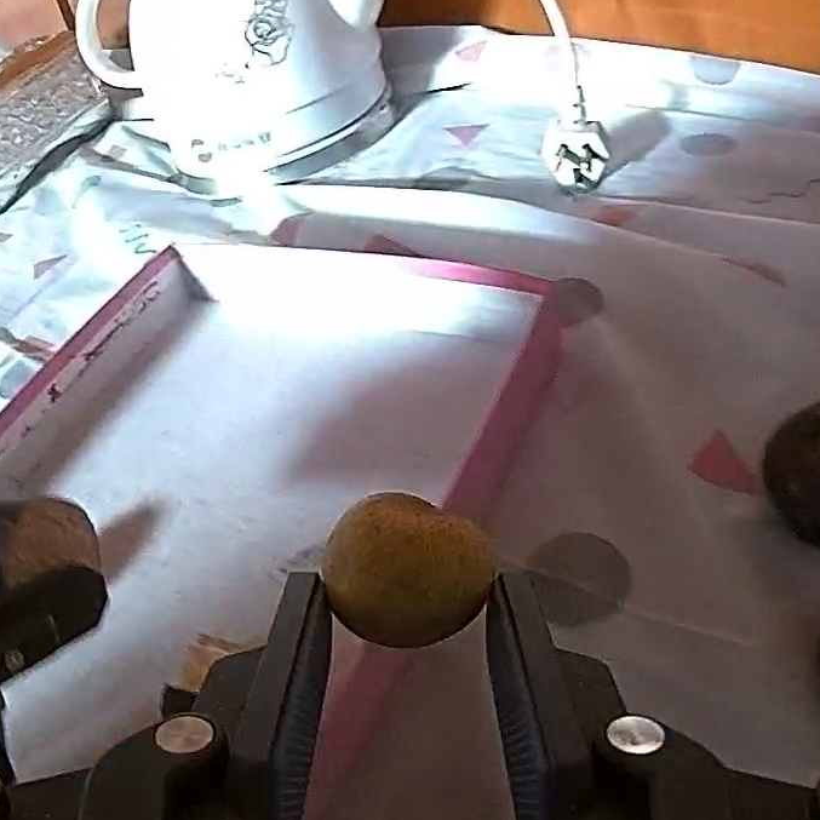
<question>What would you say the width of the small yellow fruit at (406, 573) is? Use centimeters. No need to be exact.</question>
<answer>3 cm</answer>
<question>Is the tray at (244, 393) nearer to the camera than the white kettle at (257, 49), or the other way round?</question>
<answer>The tray</answer>
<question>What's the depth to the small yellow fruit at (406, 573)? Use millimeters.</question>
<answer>110 mm</answer>
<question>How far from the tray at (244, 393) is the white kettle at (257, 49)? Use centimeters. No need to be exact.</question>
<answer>20 cm</answer>
